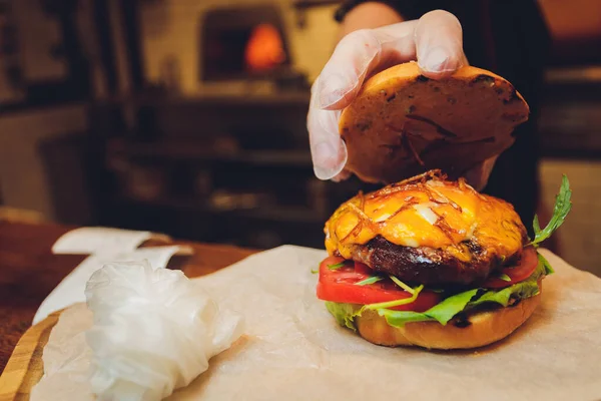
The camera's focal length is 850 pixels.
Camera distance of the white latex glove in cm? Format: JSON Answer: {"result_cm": 48.3}
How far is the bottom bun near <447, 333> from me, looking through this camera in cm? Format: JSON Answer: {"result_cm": 44.7}
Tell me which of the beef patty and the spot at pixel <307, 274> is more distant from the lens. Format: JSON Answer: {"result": "spot at pixel <307, 274>"}
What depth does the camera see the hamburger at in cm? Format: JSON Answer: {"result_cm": 45.3}
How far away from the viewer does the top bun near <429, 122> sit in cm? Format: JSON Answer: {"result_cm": 49.2}
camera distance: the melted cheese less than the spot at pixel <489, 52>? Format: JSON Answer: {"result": true}
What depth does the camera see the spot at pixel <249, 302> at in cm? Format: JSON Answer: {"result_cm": 53.2}
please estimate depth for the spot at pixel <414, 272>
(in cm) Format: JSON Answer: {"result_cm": 44.4}
